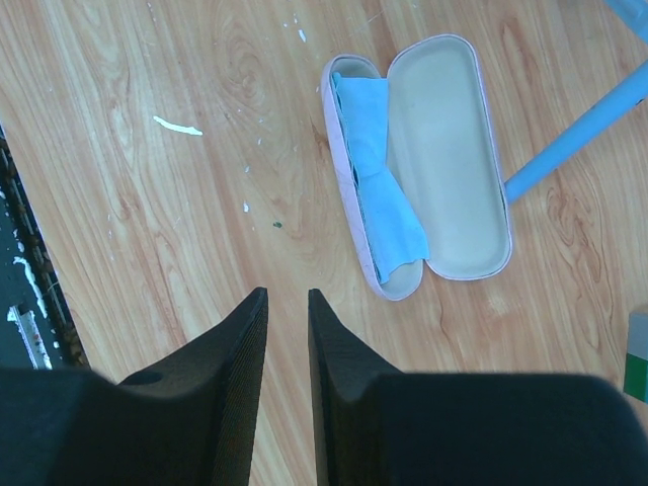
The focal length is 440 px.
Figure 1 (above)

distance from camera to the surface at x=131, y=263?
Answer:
294 millimetres.
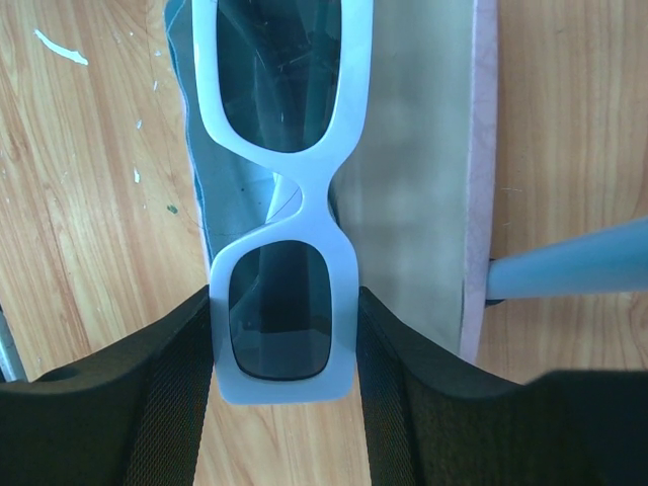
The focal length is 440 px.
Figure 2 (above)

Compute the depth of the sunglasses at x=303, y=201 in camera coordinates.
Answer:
122 millimetres.
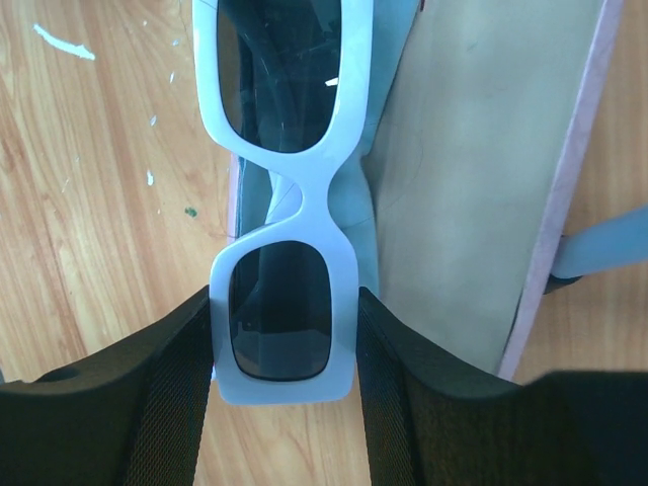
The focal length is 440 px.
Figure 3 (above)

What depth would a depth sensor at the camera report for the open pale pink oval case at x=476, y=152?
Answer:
141 millimetres.
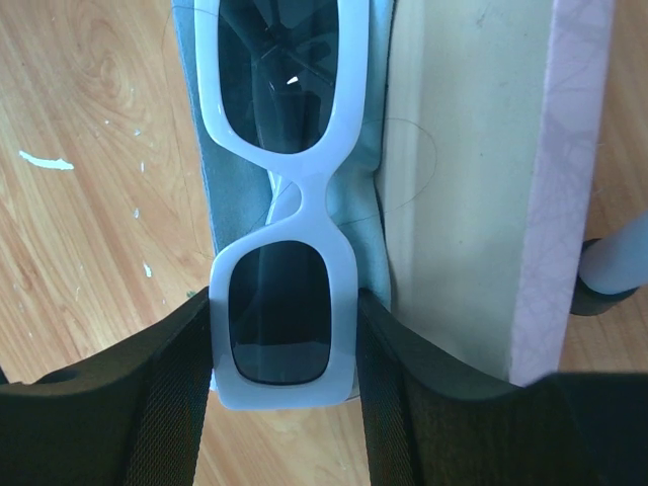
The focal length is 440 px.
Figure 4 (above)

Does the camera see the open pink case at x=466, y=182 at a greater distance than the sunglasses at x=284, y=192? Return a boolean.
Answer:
False
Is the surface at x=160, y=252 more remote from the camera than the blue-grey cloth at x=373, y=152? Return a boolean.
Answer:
True
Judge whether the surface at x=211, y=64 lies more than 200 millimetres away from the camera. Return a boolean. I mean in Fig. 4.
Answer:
False
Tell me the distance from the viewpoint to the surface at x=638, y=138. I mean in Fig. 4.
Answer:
126 millimetres.
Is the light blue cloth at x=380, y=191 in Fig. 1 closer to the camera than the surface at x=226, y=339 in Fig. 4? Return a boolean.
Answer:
False
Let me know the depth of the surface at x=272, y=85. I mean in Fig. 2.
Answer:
117 millimetres.
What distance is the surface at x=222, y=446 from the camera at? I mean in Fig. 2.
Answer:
260 millimetres.
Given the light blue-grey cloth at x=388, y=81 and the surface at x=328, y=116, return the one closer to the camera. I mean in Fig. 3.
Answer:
The surface at x=328, y=116.
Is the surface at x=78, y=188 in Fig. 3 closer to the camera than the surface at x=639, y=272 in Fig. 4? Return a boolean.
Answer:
False
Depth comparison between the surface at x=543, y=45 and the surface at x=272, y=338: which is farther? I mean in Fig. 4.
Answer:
The surface at x=272, y=338.
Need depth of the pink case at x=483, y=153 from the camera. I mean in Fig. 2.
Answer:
140 millimetres.
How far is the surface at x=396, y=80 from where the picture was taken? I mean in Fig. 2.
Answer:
159 millimetres.
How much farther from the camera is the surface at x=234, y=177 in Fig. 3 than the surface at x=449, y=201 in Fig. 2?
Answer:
33 millimetres.
